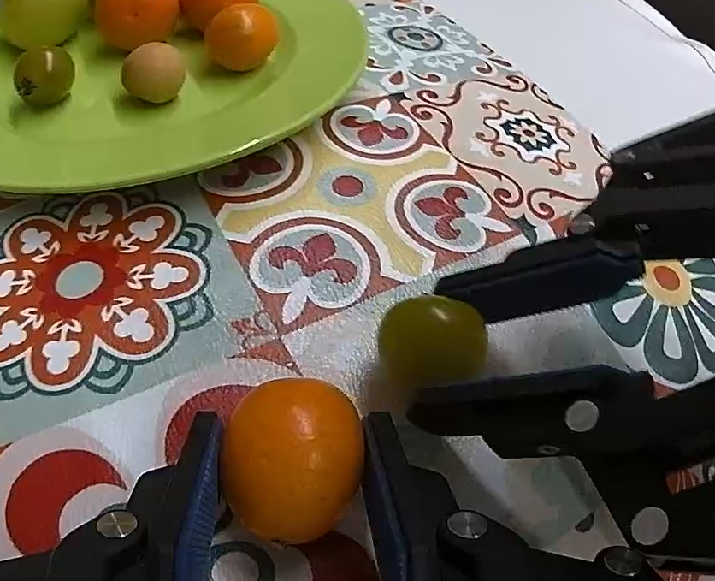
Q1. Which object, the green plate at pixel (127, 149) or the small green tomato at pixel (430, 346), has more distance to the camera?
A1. Looks like the green plate.

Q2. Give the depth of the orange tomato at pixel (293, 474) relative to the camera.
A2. Close to 0.10 m.

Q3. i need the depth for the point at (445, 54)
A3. 0.26 m from the camera.

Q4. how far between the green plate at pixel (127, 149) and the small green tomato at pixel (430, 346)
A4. It's about 0.12 m.

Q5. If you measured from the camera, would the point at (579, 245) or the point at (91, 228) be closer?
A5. That's the point at (579, 245).

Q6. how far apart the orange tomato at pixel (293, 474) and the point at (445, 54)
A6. It's about 0.24 m.

